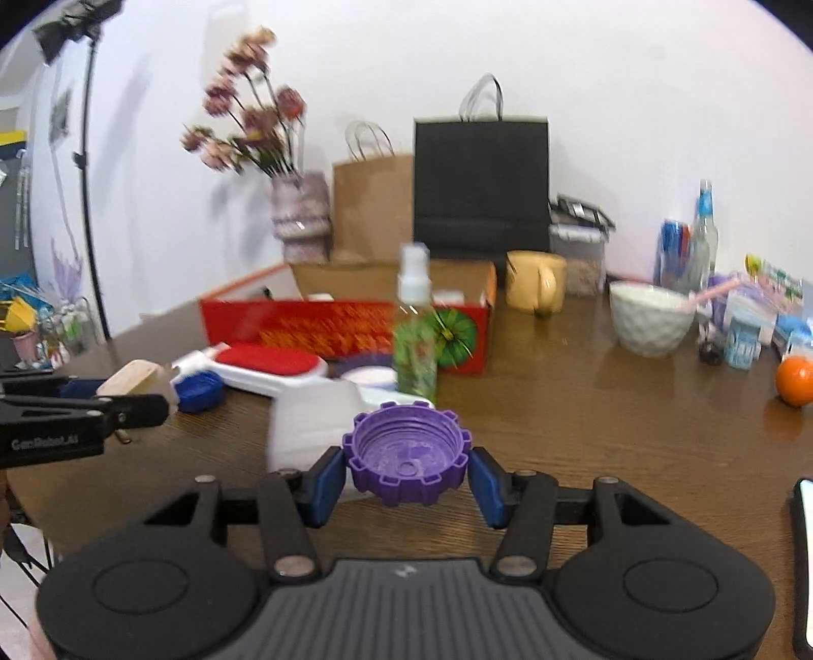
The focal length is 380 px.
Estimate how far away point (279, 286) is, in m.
0.556
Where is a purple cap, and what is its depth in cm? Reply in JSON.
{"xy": [405, 465], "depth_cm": 14.3}
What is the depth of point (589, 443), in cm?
25.5
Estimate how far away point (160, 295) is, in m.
1.171
